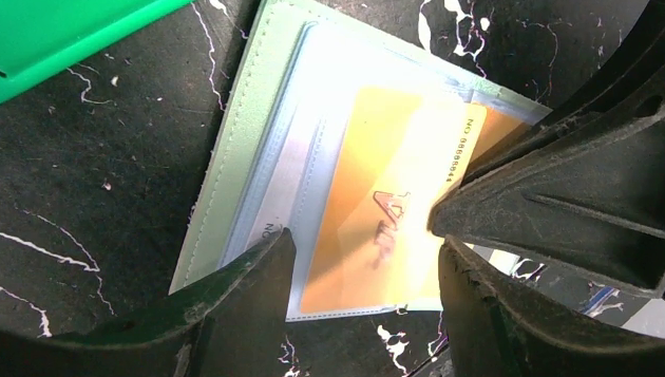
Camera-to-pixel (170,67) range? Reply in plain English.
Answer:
The camera is separated from pixel (170,67) by 12.4 cm.
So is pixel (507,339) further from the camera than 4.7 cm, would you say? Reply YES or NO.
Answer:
YES
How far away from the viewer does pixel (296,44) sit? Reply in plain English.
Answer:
The camera is separated from pixel (296,44) by 13.0 cm.
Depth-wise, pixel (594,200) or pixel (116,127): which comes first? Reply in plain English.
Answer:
Between pixel (594,200) and pixel (116,127), the one that comes first in depth is pixel (116,127).
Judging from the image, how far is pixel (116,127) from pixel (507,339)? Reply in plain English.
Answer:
A straight line from pixel (116,127) to pixel (507,339) would be 10.8 cm long.
